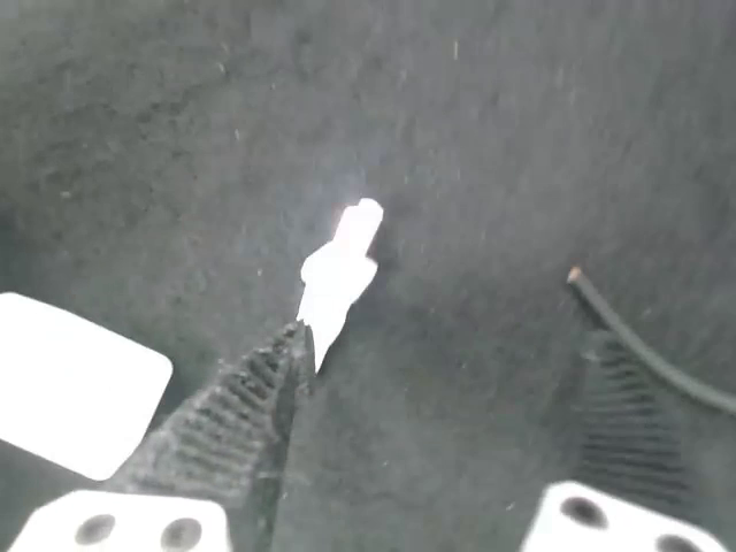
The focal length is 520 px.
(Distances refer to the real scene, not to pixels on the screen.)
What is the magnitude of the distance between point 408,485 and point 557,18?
5.19 inches

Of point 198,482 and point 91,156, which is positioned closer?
point 198,482

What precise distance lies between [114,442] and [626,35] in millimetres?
171

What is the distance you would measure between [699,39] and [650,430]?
100 millimetres

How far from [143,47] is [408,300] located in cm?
9.3

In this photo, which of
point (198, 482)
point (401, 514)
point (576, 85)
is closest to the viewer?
point (198, 482)

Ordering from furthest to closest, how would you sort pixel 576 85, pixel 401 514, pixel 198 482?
pixel 401 514 → pixel 576 85 → pixel 198 482

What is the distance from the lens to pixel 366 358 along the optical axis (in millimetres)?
145

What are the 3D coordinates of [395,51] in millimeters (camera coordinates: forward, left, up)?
(131, -8, 54)

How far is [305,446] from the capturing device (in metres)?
0.150

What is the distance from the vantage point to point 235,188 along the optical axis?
0.449 ft

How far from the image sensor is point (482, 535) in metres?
0.155

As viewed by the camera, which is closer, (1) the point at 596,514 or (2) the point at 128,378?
(1) the point at 596,514

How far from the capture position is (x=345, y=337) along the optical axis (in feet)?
0.473

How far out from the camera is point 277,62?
0.431ft

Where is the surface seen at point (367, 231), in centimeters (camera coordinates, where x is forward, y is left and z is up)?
(13.7, -0.1, 1.0)

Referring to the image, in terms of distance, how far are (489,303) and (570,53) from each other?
67 millimetres

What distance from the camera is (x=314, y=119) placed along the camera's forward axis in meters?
0.134

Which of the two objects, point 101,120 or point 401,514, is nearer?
point 101,120

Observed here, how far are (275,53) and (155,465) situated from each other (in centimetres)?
9.9

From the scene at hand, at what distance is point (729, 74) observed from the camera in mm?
133

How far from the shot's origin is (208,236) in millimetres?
139

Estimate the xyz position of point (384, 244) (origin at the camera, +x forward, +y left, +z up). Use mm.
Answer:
(140, -6, 7)
